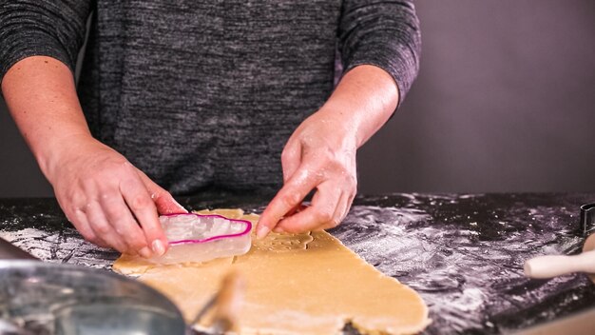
From the lens, the translucent plastic cookie cutter at (203,238) is about 42.9 in away.
